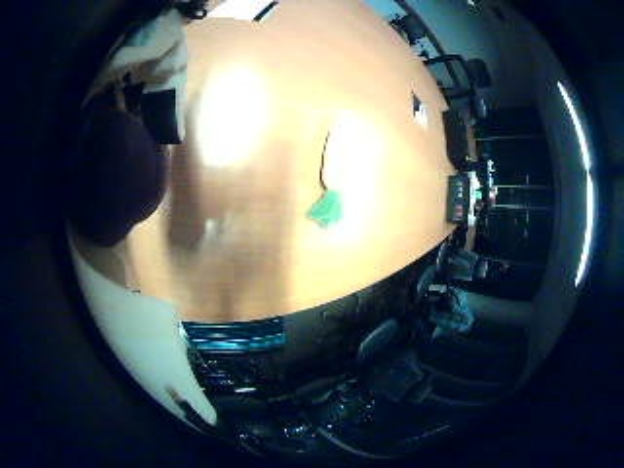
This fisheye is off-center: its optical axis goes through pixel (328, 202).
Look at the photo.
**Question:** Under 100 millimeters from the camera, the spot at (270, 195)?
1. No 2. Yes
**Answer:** 1

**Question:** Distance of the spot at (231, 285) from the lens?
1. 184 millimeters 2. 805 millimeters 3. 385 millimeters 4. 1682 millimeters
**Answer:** 1

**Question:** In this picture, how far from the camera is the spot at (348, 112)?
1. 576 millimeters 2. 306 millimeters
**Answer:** 2

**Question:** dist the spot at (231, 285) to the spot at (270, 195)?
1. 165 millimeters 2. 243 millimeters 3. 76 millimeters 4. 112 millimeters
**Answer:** 1

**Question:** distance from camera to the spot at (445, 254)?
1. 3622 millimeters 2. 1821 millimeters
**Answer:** 2

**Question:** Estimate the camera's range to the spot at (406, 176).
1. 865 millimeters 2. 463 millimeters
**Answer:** 2

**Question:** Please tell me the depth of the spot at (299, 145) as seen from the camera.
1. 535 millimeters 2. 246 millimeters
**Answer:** 2

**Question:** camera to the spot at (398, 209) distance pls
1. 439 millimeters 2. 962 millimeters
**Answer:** 1

